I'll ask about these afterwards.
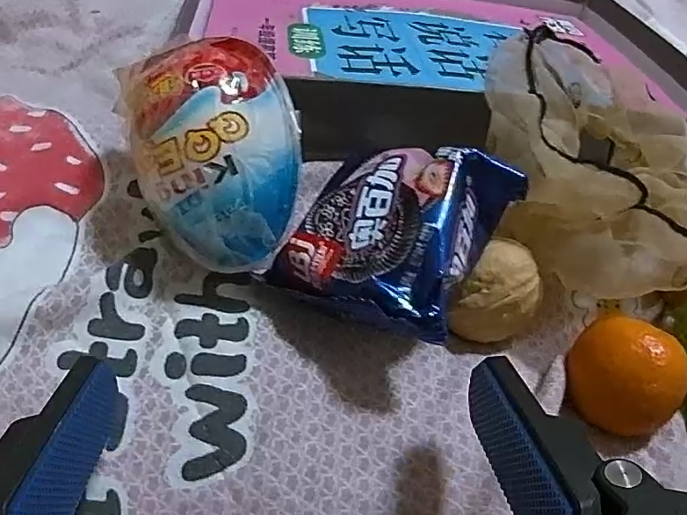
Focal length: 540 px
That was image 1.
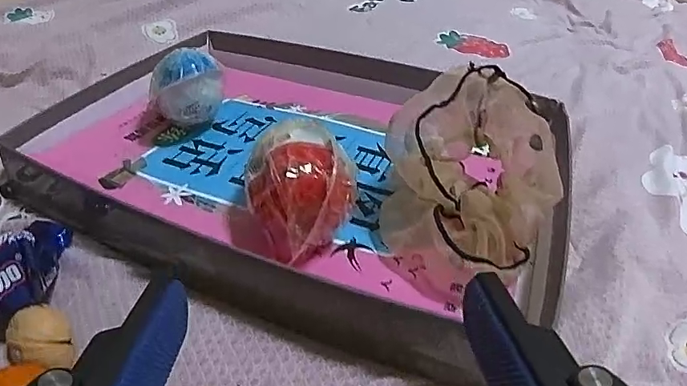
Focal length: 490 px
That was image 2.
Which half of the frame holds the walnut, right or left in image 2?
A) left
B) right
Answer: A) left
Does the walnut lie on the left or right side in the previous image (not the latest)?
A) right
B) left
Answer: A) right
